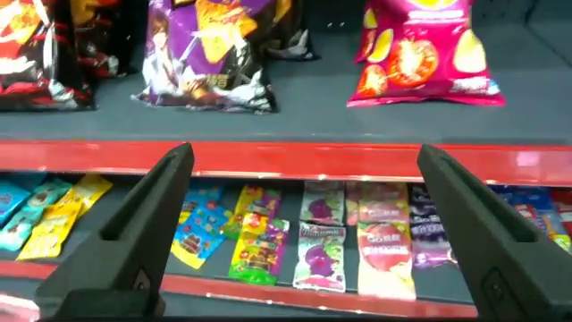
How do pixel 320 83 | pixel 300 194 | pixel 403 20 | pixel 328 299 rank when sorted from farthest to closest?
pixel 300 194, pixel 328 299, pixel 320 83, pixel 403 20

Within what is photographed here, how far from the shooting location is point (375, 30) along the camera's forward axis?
36.7cm

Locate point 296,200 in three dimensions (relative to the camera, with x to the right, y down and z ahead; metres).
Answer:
(0.026, 0.091, 0.755)

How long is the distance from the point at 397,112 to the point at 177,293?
0.63 m

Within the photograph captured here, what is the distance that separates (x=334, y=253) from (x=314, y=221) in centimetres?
9.4

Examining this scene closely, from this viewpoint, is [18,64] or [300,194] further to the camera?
[300,194]

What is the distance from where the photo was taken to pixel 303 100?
1.194 ft

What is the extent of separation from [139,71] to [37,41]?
133mm

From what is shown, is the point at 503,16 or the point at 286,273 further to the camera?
the point at 286,273

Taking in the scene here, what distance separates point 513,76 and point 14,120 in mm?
667

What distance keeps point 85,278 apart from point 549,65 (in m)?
0.51

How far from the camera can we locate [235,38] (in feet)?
1.06

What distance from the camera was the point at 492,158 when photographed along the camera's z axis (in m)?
0.28

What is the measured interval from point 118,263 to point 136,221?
0.63 inches

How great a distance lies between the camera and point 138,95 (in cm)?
41.0

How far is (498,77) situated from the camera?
1.177ft

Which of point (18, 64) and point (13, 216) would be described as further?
point (13, 216)

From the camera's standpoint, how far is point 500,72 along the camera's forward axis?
0.36 m

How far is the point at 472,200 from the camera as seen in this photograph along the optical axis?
0.09 meters

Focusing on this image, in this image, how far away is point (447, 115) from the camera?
0.31 meters

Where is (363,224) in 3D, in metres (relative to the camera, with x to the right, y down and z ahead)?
(0.175, 0.135, 0.665)

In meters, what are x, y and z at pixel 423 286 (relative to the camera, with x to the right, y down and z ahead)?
(0.273, 0.241, 0.578)

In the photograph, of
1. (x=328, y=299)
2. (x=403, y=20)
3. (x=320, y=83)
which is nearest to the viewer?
(x=403, y=20)
